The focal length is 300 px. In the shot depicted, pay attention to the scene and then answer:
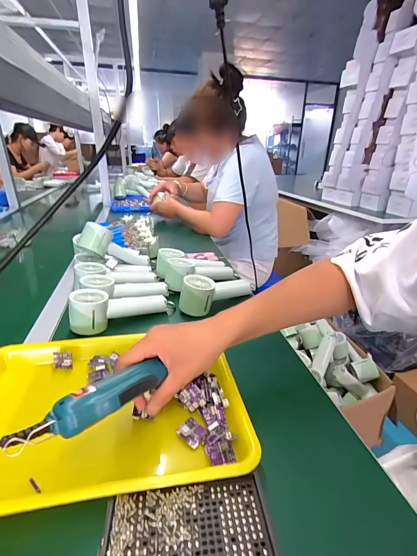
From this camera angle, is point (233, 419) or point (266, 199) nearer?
point (233, 419)

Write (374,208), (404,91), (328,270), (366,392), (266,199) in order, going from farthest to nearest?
(374,208), (404,91), (266,199), (366,392), (328,270)

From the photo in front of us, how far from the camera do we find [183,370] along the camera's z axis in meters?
0.34

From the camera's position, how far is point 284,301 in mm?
395

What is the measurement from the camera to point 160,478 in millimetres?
269

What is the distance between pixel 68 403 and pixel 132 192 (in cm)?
160.6

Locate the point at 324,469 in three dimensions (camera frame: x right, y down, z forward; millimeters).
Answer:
(146, 242, 372)

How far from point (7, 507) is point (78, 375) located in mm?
195

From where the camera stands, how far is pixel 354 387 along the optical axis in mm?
887

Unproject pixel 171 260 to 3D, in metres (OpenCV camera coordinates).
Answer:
(-0.082, -0.037, 0.672)

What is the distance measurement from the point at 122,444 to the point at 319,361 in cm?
69.4

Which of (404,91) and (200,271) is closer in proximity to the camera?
(200,271)

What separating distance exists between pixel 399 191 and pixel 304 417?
1.30 metres

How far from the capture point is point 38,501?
24.9 centimetres

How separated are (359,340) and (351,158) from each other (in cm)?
91.7

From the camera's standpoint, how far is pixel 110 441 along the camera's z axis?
33.1 centimetres

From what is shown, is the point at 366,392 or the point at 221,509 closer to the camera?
the point at 221,509

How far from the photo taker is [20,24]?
1172 mm

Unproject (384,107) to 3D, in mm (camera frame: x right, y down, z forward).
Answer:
(810, -785, 1439)

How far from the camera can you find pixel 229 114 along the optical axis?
1085 mm

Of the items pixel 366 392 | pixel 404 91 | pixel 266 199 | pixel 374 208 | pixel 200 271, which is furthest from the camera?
pixel 374 208

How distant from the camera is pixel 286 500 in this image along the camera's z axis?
357 millimetres

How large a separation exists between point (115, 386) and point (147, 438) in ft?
0.30
